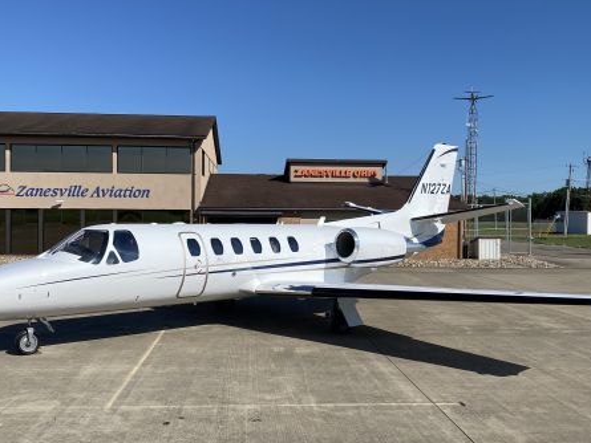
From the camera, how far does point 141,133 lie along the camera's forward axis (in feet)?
94.4

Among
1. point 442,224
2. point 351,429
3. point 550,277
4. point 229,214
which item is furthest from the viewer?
point 229,214

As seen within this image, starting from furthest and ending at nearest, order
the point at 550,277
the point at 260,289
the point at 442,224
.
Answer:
the point at 550,277, the point at 442,224, the point at 260,289

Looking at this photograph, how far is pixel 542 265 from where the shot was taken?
2814 cm

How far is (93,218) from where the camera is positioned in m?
28.4

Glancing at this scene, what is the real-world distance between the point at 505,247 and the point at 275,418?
142 feet

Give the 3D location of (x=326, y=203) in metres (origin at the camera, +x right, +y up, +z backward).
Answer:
(1.60, 0.94, -28.85)

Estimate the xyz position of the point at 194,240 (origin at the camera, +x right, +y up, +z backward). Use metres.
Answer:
(-2.05, -0.39, -11.13)

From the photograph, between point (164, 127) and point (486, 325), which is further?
point (164, 127)

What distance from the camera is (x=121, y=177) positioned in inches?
1123

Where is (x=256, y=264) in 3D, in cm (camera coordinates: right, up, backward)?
(-84, -94, -1192)

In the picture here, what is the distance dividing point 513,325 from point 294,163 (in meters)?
22.2

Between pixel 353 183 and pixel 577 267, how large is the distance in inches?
510

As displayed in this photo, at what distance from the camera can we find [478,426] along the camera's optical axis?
6.36 m

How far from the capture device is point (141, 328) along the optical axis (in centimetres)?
1181

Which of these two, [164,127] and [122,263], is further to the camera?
[164,127]

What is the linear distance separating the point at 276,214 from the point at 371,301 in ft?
41.6

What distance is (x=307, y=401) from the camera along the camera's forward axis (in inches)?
282

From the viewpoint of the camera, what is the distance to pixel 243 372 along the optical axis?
8.52m

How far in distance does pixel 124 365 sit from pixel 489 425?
5574mm

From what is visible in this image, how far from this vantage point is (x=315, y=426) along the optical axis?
6285 mm

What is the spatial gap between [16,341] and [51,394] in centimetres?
262

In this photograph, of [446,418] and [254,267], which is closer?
[446,418]
